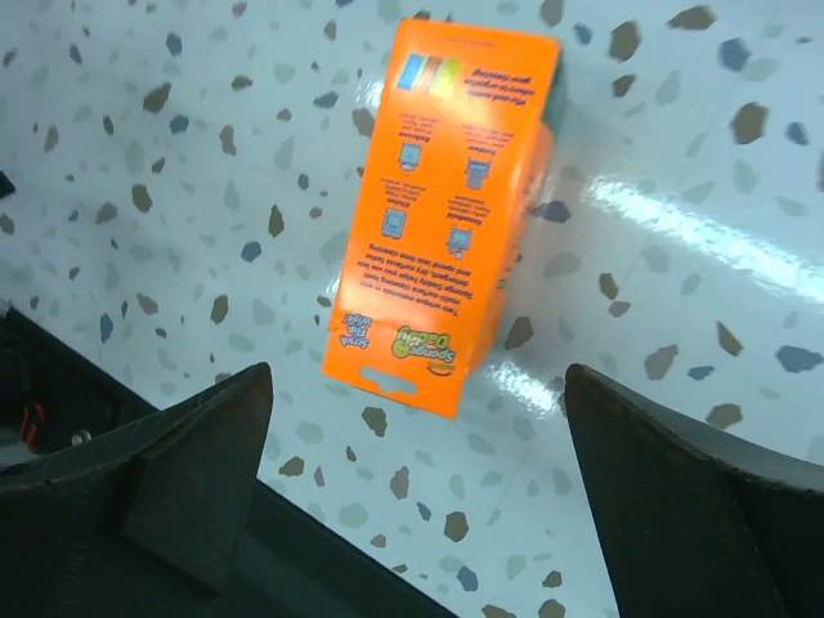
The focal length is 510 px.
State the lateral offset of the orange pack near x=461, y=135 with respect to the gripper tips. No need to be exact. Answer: Right by 17 mm
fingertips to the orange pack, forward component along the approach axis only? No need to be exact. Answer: Around 108 mm
